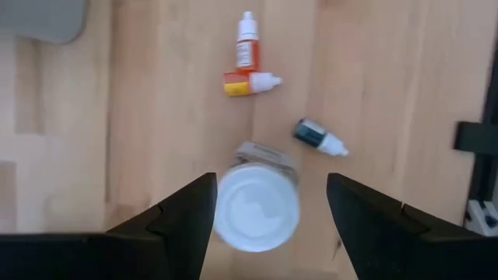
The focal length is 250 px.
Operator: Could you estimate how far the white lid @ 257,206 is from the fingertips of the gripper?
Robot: 0.025 m
